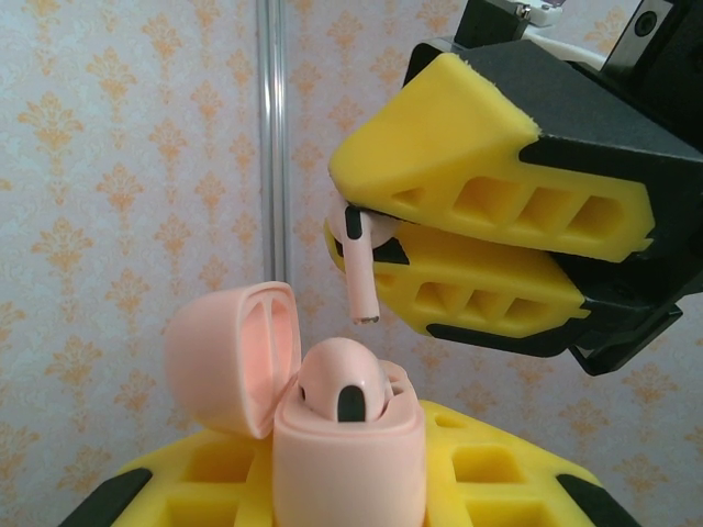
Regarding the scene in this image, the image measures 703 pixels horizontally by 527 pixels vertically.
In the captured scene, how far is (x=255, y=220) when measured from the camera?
2.331ft

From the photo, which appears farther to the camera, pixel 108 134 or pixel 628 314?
pixel 108 134

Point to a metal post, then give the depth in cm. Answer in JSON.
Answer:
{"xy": [270, 143], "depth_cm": 70.5}

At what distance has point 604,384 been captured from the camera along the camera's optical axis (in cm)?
56.5

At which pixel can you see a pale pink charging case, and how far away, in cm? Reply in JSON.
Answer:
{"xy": [349, 445], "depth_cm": 5.0}

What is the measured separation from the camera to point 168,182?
549 mm

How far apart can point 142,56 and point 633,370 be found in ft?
2.352

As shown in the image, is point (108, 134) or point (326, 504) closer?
point (326, 504)

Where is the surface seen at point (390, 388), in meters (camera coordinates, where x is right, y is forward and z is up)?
(0.007, 0.067, -0.019)

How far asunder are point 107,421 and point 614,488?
0.651 metres

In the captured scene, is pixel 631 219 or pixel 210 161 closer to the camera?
pixel 631 219

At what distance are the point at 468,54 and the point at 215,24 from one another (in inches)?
24.52

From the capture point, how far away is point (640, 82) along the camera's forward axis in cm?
11.2

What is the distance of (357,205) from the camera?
0.291 feet

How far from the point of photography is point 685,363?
0.523 m

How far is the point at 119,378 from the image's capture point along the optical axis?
1.650 feet

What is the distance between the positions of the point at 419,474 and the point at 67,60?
0.526 m

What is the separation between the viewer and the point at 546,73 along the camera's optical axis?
0.092m

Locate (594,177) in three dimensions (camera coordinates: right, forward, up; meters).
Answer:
(0.046, 0.079, 0.016)
